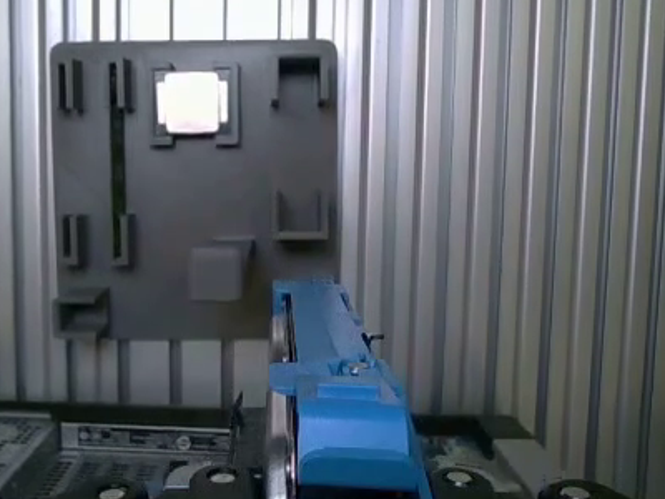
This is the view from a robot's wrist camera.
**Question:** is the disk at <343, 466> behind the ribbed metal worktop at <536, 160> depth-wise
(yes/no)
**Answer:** No.

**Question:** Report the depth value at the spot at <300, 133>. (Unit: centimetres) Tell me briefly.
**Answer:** Roughly 47 cm from the viewpoint.

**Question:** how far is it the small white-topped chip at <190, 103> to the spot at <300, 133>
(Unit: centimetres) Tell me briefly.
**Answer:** I get 8 cm.

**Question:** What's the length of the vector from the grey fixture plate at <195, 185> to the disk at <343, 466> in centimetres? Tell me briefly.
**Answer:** My estimate is 38 cm.

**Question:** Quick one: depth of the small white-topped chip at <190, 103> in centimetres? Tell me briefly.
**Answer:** It's about 44 cm away.

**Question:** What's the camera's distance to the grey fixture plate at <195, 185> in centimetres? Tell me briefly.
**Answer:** I'd estimate 46 cm.

